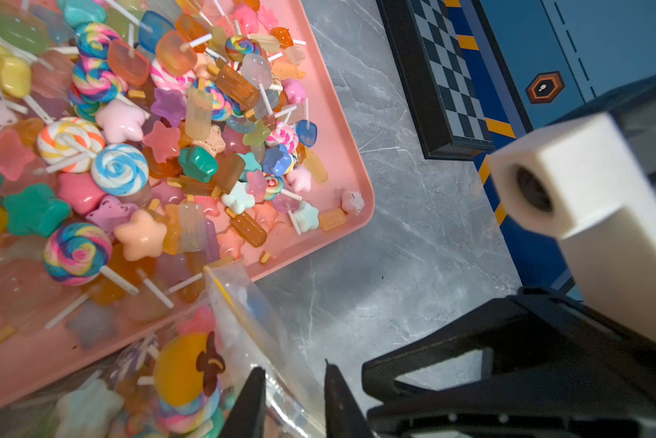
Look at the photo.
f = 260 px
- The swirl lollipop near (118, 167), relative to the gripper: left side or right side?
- left
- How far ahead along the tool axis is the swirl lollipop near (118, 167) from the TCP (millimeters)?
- approx. 77mm
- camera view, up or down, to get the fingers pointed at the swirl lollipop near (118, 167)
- up
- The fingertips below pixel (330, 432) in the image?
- no
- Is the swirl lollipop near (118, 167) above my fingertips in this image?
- yes
